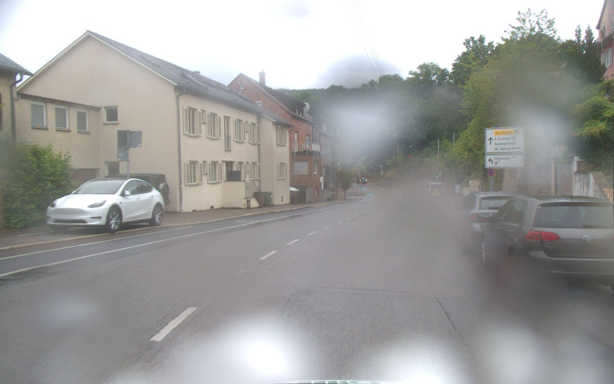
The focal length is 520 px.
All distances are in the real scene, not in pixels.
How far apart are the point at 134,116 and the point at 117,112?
103cm

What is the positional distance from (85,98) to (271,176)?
15781 mm

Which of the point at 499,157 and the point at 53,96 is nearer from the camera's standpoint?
the point at 499,157

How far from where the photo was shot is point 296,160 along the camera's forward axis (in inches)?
2026

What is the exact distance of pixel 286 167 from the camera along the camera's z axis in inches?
1718

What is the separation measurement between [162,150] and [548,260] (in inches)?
914

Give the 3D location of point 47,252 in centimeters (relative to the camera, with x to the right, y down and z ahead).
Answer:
(-581, 134, 1135)

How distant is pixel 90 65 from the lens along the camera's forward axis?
28.2 meters

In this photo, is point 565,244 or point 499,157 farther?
point 499,157

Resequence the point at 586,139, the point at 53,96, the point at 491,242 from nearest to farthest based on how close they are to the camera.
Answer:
the point at 491,242 < the point at 586,139 < the point at 53,96

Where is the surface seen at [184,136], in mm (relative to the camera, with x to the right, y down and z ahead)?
(-6953, -2735, 28172)

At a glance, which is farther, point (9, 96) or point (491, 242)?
point (9, 96)

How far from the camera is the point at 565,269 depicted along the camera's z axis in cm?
737

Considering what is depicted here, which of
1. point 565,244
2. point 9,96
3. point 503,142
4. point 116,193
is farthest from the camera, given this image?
point 503,142

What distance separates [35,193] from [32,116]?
8.47m

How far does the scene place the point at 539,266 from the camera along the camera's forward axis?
24.6 ft

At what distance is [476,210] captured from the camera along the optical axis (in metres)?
12.3

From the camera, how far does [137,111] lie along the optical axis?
90.8 ft

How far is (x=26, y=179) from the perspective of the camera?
53.3ft

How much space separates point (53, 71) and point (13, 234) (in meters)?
16.8

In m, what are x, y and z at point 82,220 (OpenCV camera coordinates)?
(-6.53, 0.87, 14.67)

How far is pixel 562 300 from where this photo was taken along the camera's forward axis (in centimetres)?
728

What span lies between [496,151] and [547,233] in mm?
20073
